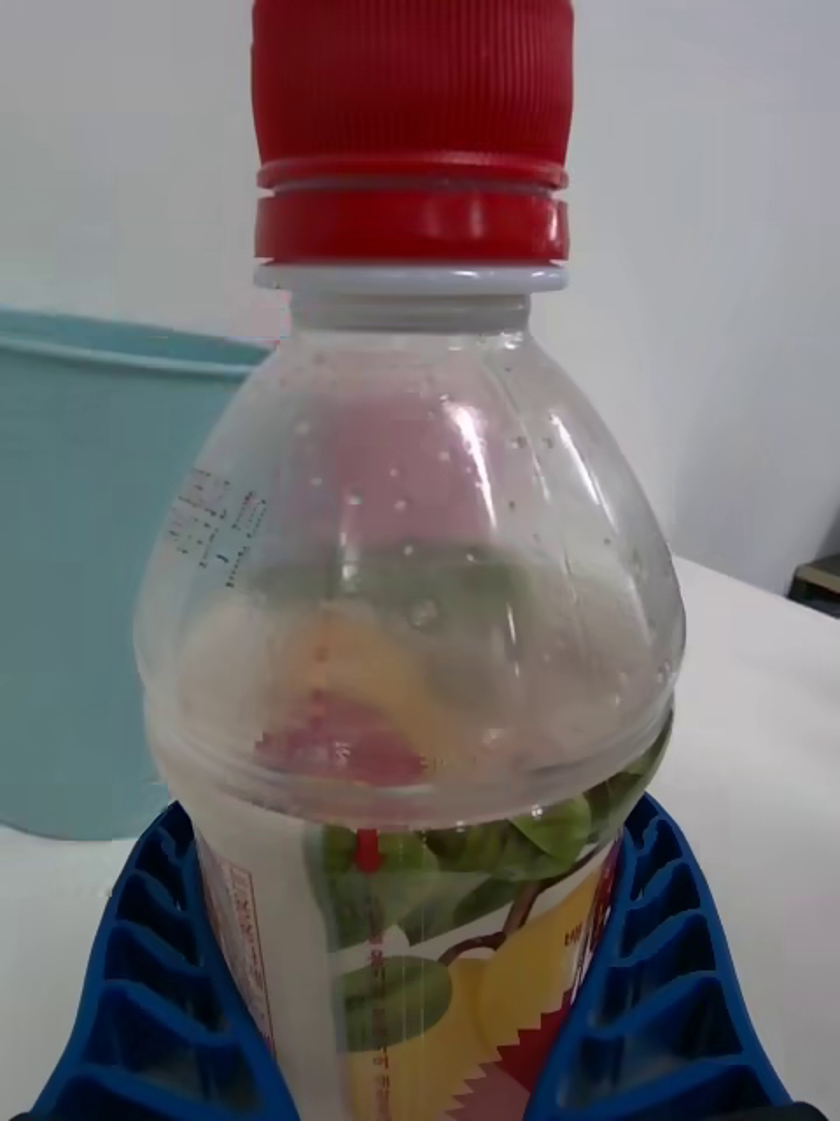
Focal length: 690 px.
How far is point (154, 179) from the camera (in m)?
0.372
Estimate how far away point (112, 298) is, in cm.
38.0
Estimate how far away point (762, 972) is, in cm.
31.0
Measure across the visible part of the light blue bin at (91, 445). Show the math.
Physical span ≈ 26.5 cm
Edges: (72, 838), (133, 326)
Span in the image = √((133 − 72)² + (838 − 326)²) = 516 px
